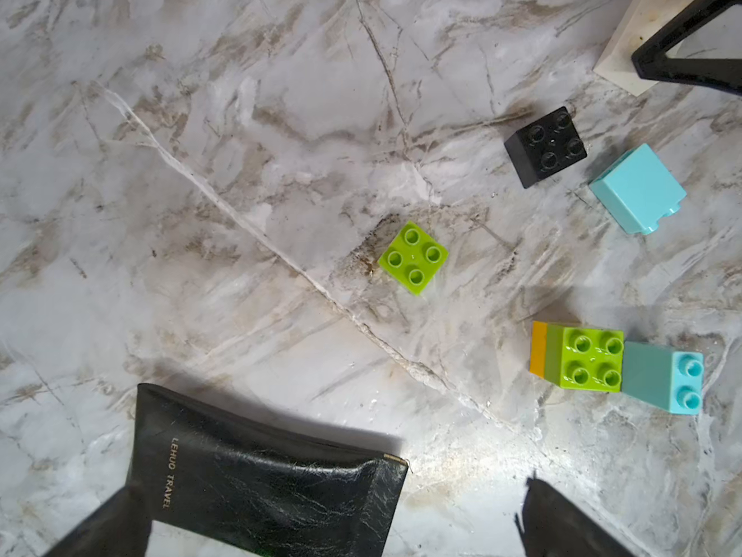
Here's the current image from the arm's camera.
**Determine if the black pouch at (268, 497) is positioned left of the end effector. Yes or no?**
yes

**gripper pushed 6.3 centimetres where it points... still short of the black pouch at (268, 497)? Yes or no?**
yes

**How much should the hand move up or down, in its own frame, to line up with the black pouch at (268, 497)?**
down: 12.8 centimetres

